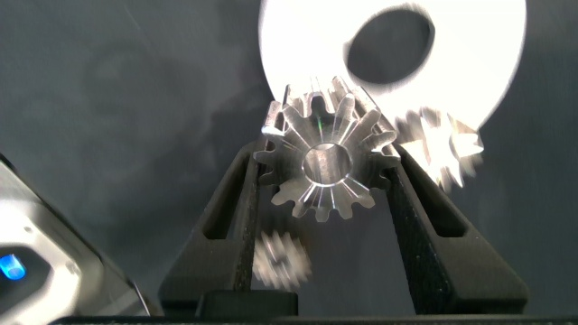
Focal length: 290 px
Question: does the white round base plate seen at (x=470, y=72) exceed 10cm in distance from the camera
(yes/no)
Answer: yes

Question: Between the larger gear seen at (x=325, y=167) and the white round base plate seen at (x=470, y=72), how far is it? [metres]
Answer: Just about 0.120m.

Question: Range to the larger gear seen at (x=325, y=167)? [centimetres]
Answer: 10.2cm, roughly.

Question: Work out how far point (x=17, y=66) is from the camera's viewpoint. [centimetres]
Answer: That's 17.2cm.

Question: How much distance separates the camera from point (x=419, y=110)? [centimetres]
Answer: I'd estimate 17.4cm.

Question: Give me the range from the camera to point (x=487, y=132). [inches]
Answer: 7.2in from the camera.

